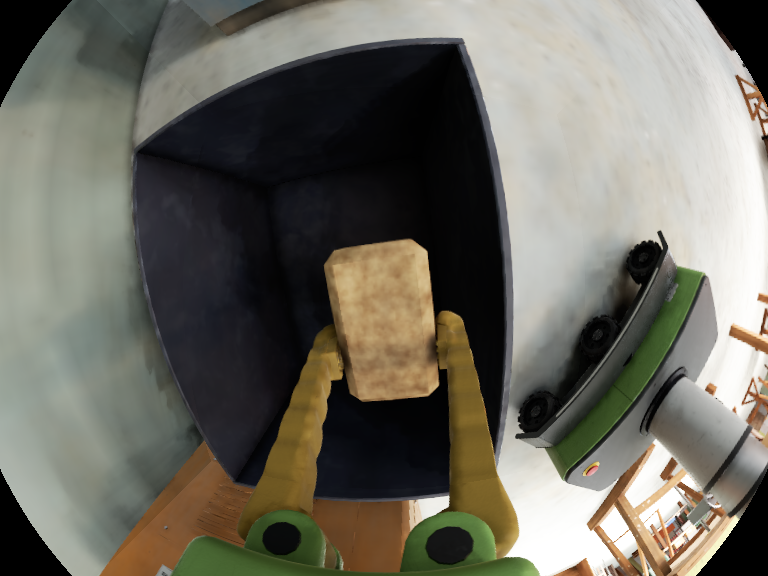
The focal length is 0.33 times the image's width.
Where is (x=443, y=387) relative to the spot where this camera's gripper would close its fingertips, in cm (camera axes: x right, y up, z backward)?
(10.3, -14.7, -25.9)

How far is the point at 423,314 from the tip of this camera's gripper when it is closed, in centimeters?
4.5

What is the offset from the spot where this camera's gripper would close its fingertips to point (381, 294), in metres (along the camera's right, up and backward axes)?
(-0.005, 0.029, 0.039)

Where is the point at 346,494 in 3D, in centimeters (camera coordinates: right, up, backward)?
(-4.4, -24.3, -23.0)

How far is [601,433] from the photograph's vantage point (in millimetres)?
337

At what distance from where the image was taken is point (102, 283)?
396 mm

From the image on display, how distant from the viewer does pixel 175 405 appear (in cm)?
58.9

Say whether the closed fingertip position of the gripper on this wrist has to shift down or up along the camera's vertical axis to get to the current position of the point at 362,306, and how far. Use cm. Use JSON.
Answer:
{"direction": "up", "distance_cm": 2.3}

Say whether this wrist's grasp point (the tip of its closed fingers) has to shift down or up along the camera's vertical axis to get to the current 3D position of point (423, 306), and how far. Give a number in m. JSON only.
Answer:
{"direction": "up", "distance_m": 0.023}

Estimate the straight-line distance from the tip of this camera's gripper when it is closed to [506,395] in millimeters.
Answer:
114

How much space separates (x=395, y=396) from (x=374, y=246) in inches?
3.46

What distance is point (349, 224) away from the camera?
0.49m

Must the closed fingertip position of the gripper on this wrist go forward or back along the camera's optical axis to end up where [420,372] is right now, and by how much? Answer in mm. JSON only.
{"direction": "back", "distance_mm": 31}

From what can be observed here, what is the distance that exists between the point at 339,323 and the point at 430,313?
5.0 centimetres

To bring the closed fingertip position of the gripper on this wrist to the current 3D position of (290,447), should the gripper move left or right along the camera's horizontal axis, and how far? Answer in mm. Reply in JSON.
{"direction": "left", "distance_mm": 33}

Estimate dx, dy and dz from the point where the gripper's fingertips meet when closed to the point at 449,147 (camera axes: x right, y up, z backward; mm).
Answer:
(66, 182, -68)

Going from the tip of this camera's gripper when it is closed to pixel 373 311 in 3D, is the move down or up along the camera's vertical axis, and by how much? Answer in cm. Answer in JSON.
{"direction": "up", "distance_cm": 2.1}

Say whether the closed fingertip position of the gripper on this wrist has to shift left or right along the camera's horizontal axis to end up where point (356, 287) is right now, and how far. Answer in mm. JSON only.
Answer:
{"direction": "left", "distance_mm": 18}

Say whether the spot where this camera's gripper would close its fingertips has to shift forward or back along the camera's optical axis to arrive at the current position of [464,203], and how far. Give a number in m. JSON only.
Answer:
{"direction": "forward", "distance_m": 0.061}

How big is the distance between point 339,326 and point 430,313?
51 mm
